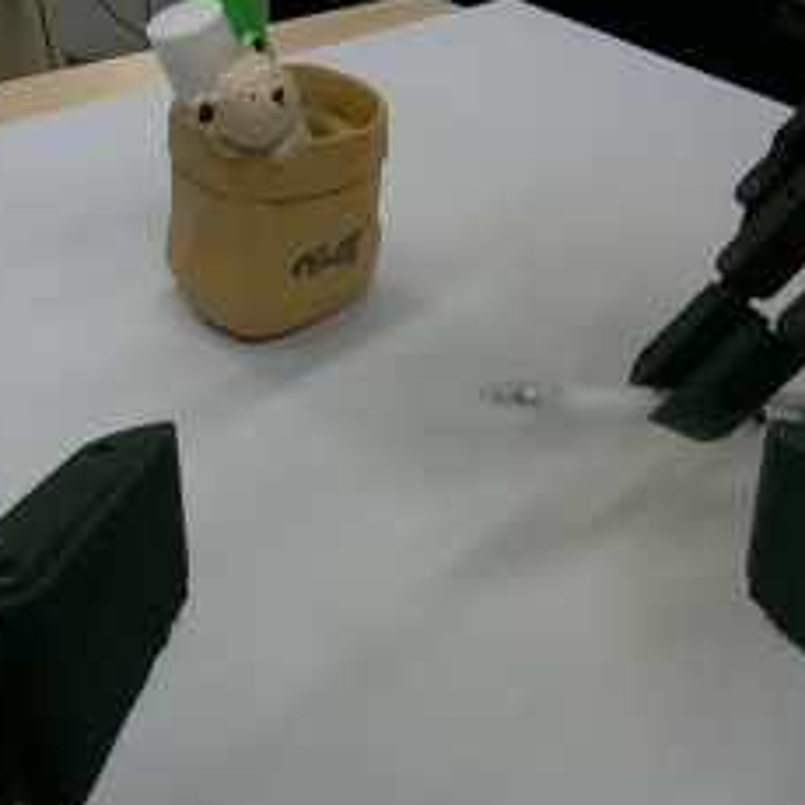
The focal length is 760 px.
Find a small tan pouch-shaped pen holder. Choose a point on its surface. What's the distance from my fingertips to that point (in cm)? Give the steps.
Where the fingertips would meet: pixel (473, 460), depth ≈ 11.4 cm
Small tan pouch-shaped pen holder: pixel (271, 225), depth ≈ 25.9 cm
Forward = object depth - fingertip depth = 25.9 - 11.4 = 14.5 cm
Right of the fingertips ≈ -5.6 cm
Down from the fingertips ≈ -7.0 cm
Total distance = sqrt(forward^2 + right^2 + down^2) = sqrt(14.5^2 + (-5.6)^2 + (-7.0)^2) = 17.0 cm
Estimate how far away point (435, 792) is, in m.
0.182
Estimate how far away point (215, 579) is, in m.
0.217
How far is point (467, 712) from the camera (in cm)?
19.8
